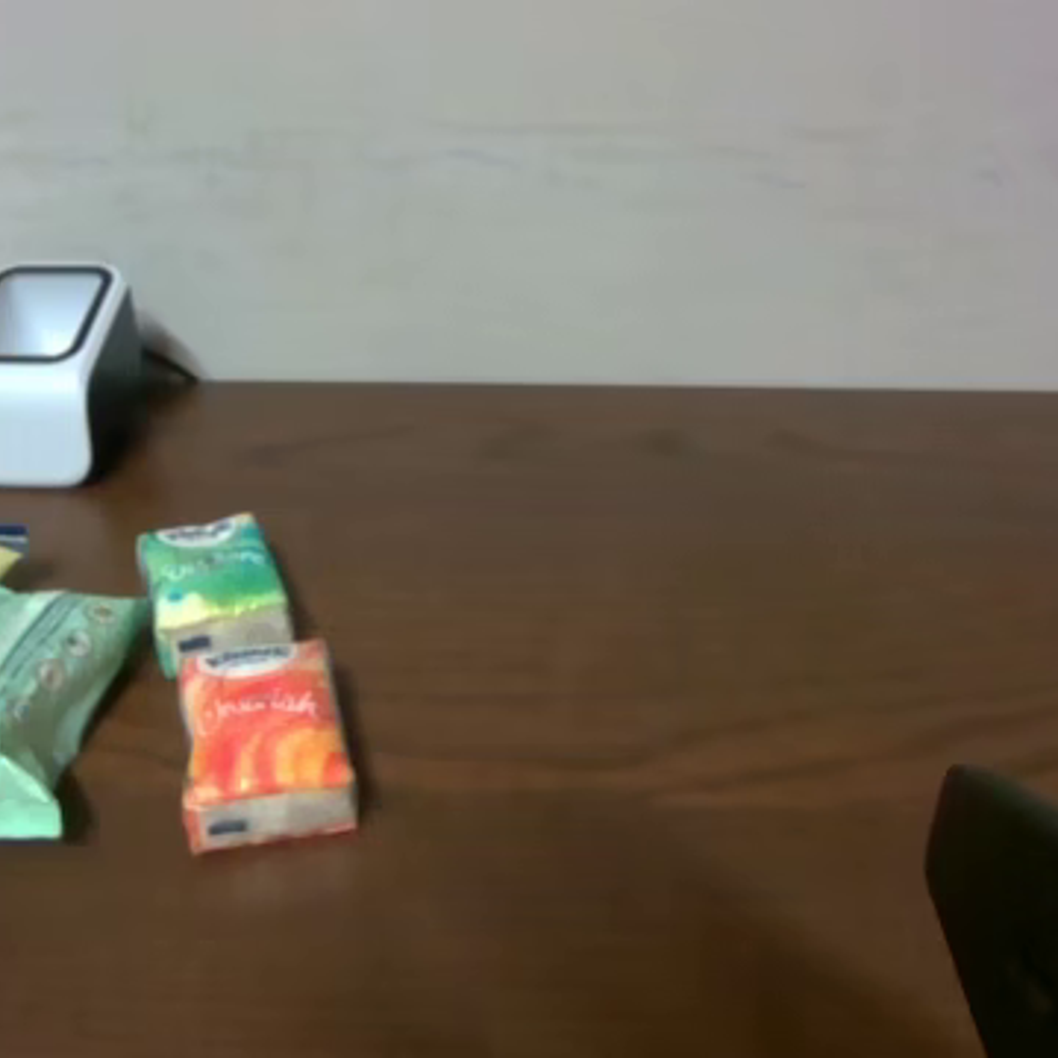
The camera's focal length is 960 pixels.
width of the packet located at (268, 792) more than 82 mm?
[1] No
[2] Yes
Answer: 1
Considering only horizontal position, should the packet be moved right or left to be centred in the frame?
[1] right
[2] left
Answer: 1
